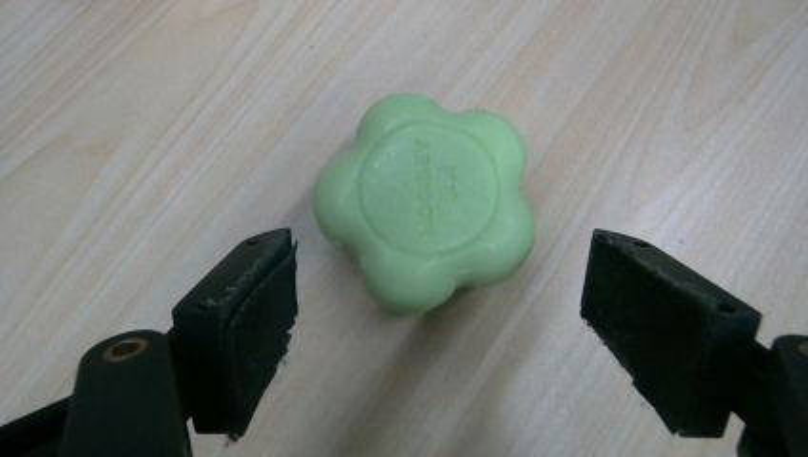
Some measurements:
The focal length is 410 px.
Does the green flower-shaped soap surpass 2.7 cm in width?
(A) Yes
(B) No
A
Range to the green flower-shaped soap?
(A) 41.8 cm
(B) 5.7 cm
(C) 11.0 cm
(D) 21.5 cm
C
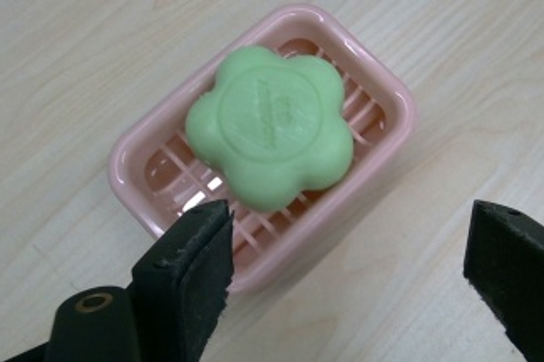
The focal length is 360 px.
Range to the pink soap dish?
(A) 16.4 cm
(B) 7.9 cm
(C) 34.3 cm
A
